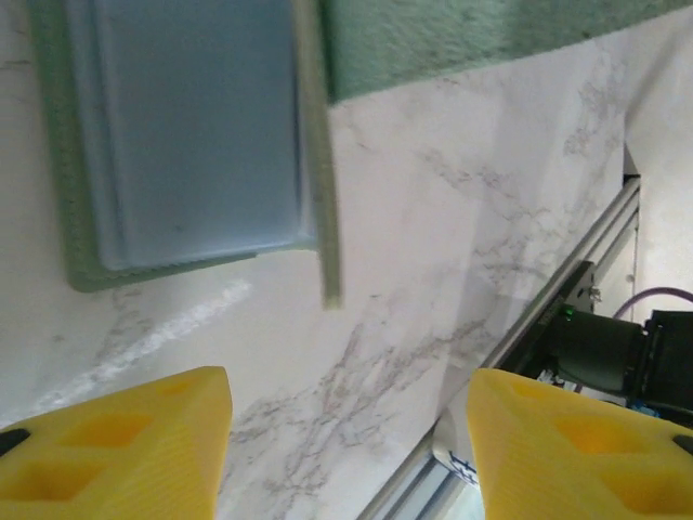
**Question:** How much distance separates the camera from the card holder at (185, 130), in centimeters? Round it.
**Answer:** It's roughly 11 centimeters from the lens.

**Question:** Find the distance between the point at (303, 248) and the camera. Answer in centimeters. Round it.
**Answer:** The camera is 16 centimeters from the point at (303, 248).

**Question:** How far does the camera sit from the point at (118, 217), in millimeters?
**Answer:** Somewhere near 113 millimeters.

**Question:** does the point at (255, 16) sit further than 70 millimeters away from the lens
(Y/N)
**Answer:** Y.

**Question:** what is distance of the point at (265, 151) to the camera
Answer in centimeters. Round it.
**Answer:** Maybe 14 centimeters.

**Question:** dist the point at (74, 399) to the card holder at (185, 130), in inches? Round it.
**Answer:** Roughly 3 inches.

